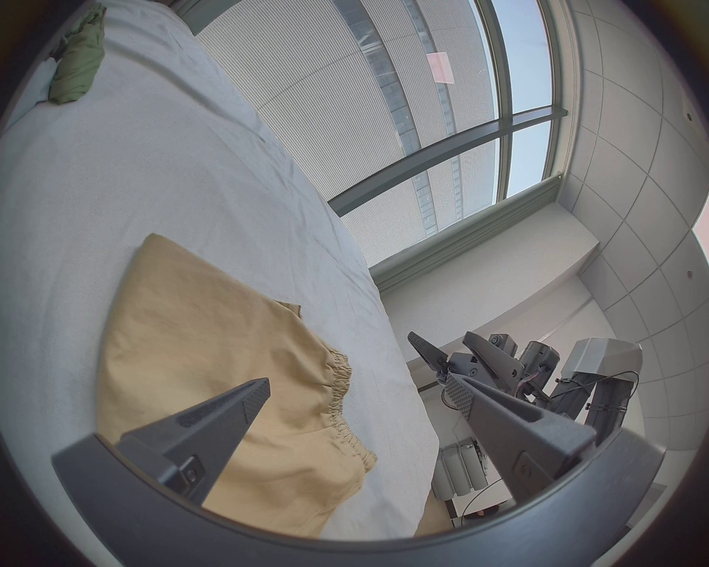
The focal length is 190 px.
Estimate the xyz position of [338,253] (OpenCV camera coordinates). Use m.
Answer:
(-0.063, -0.117, 0.732)

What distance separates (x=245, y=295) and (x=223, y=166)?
268 mm

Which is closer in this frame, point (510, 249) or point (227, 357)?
point (227, 357)

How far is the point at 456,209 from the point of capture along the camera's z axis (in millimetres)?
1586

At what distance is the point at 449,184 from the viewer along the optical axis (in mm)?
1359

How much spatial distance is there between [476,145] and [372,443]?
5.764ft

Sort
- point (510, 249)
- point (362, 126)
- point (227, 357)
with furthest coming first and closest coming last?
point (510, 249)
point (362, 126)
point (227, 357)

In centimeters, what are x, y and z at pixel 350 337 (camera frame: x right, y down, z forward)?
(-0.9, 12.5, 43.6)

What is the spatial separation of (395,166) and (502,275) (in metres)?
1.490

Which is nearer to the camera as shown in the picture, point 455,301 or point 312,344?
point 312,344

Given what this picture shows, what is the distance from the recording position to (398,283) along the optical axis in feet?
6.385

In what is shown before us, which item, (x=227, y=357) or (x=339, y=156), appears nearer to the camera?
(x=227, y=357)

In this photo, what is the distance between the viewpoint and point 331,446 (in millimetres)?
150

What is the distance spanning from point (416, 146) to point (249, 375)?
1559 mm

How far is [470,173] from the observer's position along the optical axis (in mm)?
1331

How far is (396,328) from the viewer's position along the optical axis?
73.40 inches

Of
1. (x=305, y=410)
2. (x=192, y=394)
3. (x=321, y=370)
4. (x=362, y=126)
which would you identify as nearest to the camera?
(x=192, y=394)

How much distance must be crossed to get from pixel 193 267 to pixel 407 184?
1449 millimetres

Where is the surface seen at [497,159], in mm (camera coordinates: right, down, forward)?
(1289, -1126, 1284)

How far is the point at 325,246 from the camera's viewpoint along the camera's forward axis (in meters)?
0.616

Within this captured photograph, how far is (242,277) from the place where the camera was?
213mm

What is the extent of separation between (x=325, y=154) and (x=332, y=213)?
0.399 m

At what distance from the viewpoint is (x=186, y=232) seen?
0.517 ft
